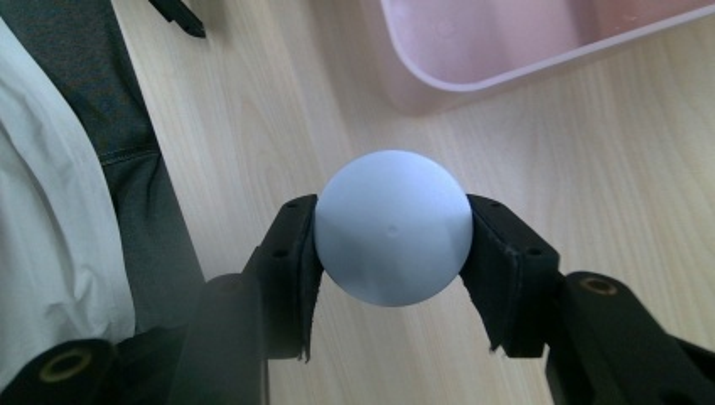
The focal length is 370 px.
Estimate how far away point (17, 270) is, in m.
0.302
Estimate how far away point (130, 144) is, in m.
0.348
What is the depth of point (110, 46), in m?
0.320
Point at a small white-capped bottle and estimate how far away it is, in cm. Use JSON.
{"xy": [392, 237], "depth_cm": 8.9}
